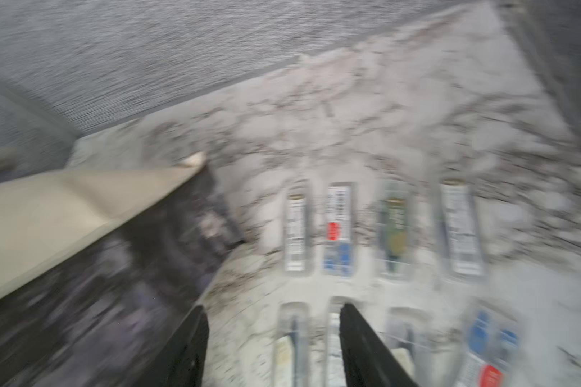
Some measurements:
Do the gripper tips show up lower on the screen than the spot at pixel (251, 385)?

No.

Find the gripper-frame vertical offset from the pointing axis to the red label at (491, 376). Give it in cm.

Move 17.9 centimeters down.

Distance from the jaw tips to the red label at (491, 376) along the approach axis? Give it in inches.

Still 3.0 inches.

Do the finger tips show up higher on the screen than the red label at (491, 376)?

Yes.

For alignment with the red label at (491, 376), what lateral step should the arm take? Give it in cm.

For the red label at (491, 376): 21.6 centimeters right.

